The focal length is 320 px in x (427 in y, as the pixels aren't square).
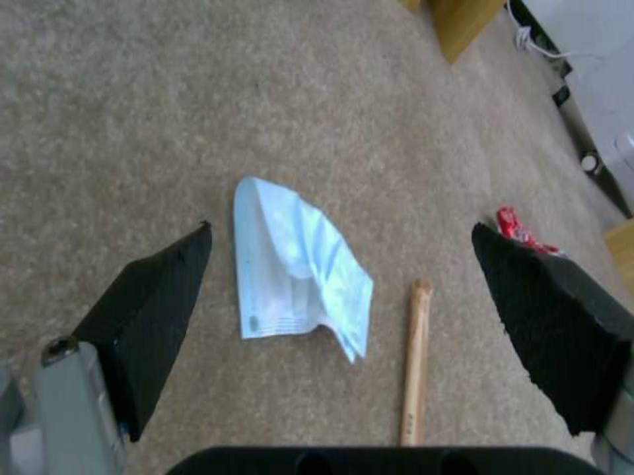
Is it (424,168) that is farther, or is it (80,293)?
(424,168)

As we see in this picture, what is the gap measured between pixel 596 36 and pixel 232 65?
179.2cm

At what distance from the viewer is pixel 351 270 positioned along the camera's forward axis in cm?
27.7

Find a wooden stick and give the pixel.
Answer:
[415,355]

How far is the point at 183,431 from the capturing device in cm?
18.1

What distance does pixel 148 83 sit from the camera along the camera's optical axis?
9.69 inches

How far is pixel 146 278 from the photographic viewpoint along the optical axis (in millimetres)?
84

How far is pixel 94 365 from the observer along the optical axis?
0.064m

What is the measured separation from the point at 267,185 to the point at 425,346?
18.0 cm

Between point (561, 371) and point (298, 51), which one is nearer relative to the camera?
point (561, 371)

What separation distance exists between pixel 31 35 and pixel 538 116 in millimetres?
1172

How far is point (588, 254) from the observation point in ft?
2.554

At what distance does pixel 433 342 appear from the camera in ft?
1.077

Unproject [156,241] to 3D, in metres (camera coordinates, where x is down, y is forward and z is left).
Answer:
(0.003, 0.209, 0.106)

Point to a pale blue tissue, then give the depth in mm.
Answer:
(296, 264), 214 mm

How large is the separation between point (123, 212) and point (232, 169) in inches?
3.30

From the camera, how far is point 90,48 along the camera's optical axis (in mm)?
229

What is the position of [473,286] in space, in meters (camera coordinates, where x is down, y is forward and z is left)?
(0.049, 0.410, -0.200)

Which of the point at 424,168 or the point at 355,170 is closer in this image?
the point at 355,170
